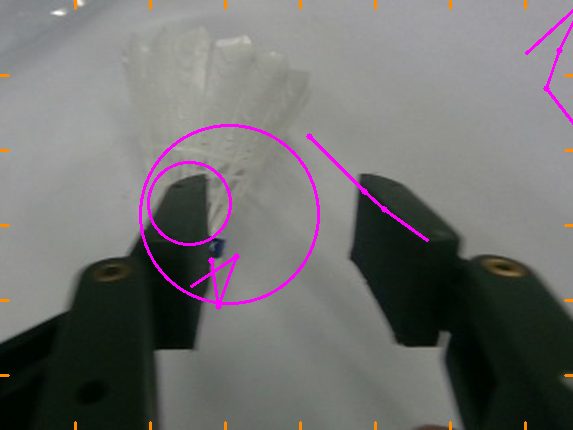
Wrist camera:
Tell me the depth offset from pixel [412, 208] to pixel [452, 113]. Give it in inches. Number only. 3.3
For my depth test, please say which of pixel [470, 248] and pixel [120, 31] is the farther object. pixel [120, 31]
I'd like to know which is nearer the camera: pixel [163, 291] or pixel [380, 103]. pixel [163, 291]
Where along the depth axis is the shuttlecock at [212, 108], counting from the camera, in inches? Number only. 6.0
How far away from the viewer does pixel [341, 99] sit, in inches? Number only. 6.8
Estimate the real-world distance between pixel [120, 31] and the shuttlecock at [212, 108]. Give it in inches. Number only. 3.1
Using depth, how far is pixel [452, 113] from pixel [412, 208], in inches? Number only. 4.1
